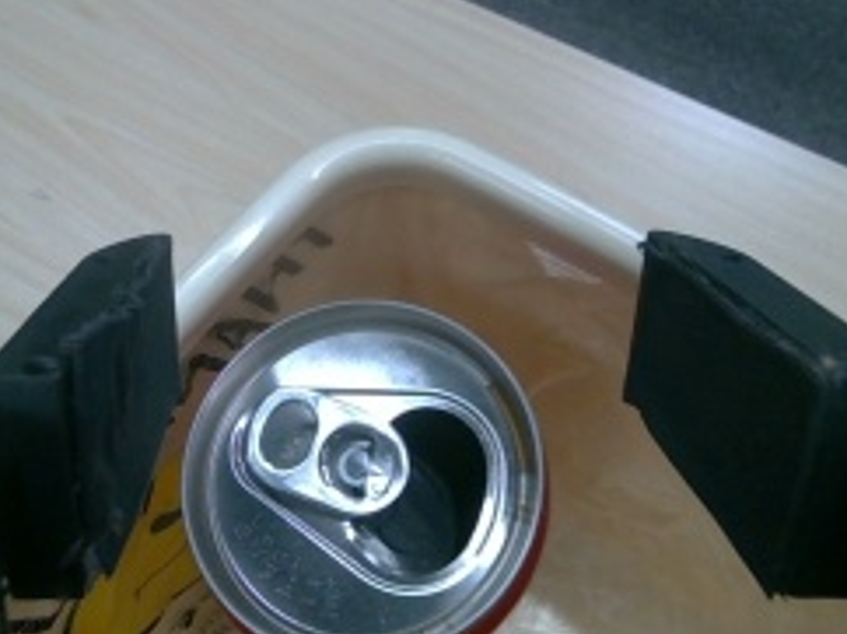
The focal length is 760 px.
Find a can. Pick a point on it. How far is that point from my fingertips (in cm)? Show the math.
Where the fingertips would meet: pixel (394, 271), depth ≈ 11.2 cm
Can: pixel (365, 478), depth ≈ 9.1 cm
Forward = object depth − fingertip depth = 9.1 − 11.2 = -2.1 cm
Right of the fingertips ≈ -0.5 cm
Down from the fingertips ≈ 2.3 cm
Total distance = √(forward² + right² + down²) = √((-2.1)² + (-0.5)² + 2.3²) = 3.2 cm
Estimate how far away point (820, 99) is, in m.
1.139
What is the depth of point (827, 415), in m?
0.065
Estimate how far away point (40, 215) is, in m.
0.329
